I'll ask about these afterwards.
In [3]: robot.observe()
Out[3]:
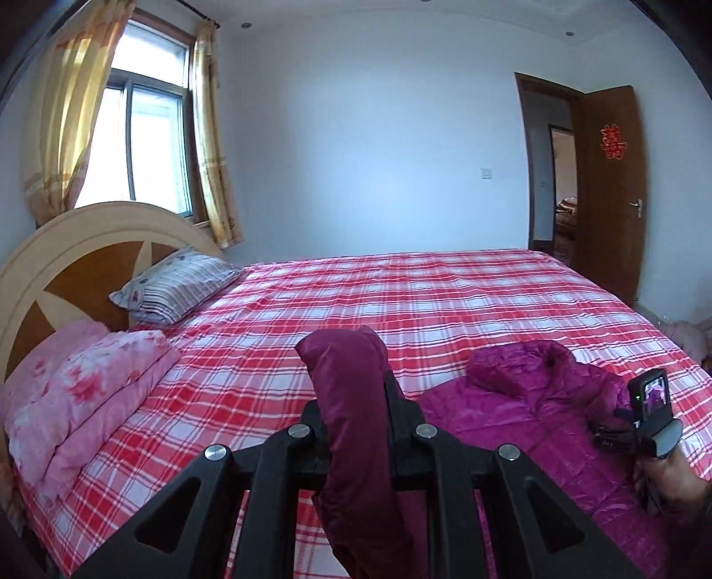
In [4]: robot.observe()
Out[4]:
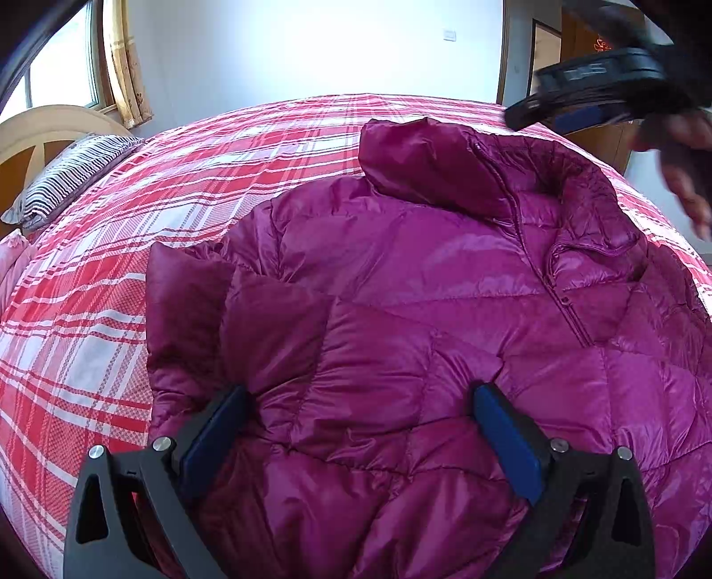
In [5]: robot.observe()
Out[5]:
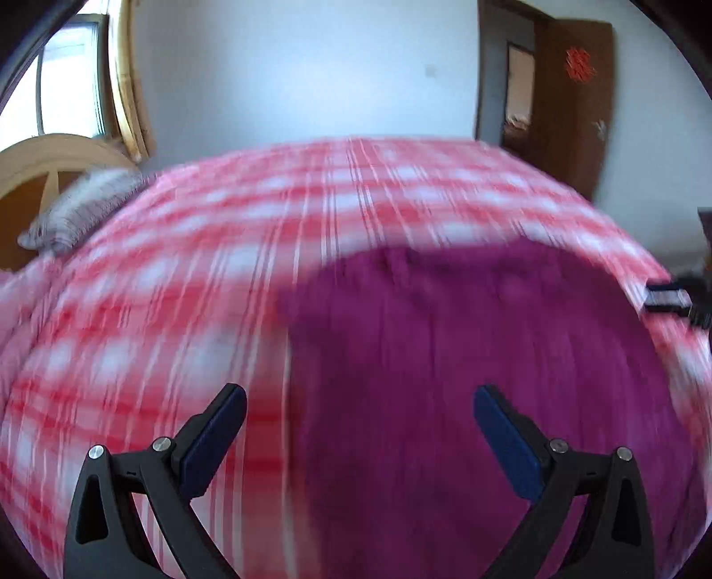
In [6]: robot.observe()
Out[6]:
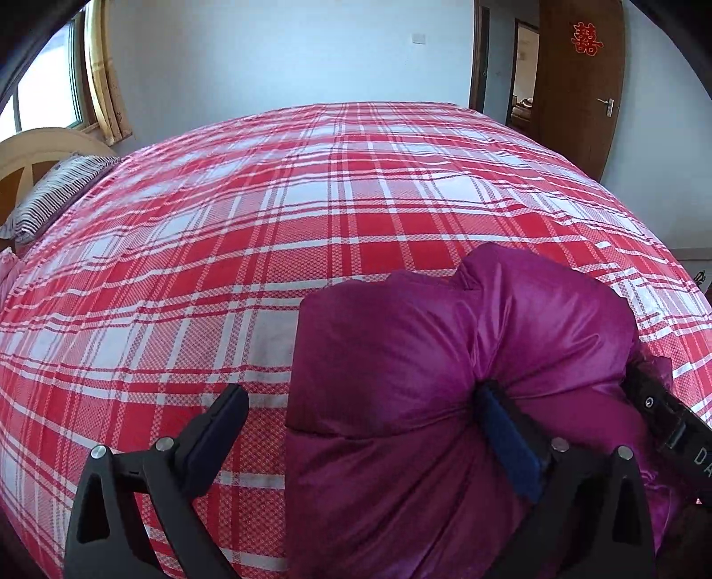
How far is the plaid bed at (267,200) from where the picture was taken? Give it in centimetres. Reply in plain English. It's roughly 24 centimetres from the lens.
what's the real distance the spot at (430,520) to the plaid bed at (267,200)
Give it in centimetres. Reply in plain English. ~27 centimetres
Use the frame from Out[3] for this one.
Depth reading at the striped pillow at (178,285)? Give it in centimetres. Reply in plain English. 86 centimetres.
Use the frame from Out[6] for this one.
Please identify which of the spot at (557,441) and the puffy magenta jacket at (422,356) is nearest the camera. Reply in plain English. The spot at (557,441) is closest.
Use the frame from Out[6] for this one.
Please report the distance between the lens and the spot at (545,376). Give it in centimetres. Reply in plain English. Approximately 10 centimetres.
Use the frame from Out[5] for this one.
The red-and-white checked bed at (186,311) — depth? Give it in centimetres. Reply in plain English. That's 28 centimetres.
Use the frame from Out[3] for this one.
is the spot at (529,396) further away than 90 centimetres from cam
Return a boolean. false
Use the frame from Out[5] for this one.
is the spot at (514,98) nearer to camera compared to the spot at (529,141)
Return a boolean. false
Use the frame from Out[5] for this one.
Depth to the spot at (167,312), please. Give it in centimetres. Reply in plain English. That's 28 centimetres.
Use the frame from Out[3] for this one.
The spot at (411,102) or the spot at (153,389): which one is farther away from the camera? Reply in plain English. It's the spot at (411,102).
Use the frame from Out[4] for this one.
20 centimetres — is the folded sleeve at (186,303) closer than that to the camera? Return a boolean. true
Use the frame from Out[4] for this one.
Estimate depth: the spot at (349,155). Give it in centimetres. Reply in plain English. Depth: 28 centimetres.
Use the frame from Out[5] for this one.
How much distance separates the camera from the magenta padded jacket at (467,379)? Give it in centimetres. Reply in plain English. 19 centimetres.
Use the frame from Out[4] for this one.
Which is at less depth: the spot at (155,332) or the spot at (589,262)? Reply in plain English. Should be the spot at (155,332).
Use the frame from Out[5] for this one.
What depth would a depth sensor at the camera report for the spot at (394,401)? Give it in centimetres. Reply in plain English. I'd estimate 18 centimetres.
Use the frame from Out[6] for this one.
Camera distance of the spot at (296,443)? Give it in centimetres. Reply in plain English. Roughly 9 centimetres.
